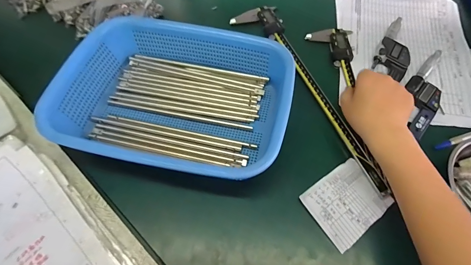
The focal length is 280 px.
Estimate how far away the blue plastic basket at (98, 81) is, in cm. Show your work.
Edges: (49, 82), (288, 123)
Actual span: about 32.8 cm
Span in pixels = sqrt((288 - 49)^2 + (123 - 82)^2) = 242 px
Distance = focal length * actual span / span in pixels = 280 * 32.8 / 242 = 38.0 cm
